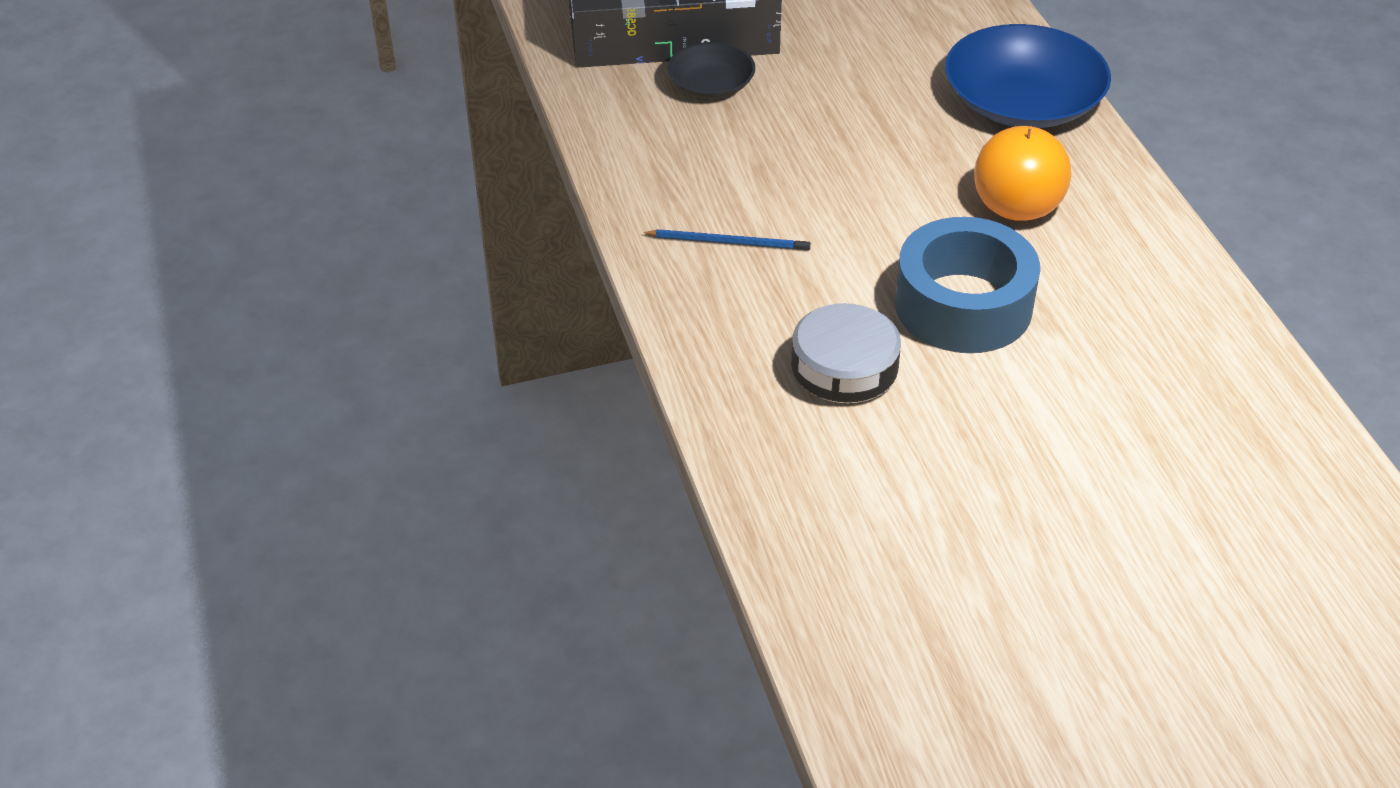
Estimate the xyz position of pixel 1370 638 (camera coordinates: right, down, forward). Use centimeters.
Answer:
(46.2, 16.8, 120.2)

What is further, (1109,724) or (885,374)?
(885,374)

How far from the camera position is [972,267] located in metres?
1.46

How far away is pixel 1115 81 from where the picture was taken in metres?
3.00

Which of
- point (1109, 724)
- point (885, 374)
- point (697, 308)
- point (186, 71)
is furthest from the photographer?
point (186, 71)

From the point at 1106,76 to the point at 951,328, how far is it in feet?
1.22

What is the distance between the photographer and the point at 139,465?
238.3 centimetres

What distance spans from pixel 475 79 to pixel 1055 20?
1.39 m

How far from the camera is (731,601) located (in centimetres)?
125.4

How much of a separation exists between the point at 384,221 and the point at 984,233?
1509 millimetres

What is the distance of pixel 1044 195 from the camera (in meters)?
1.47

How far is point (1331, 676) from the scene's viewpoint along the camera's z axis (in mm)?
1180

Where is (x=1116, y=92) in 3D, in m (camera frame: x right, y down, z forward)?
(0.710, -0.514, 2.975)

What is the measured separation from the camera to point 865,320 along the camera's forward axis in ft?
4.51

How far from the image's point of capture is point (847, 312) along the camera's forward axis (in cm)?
138.3

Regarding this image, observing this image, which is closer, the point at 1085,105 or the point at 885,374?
the point at 885,374

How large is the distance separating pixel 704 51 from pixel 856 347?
17.46 inches
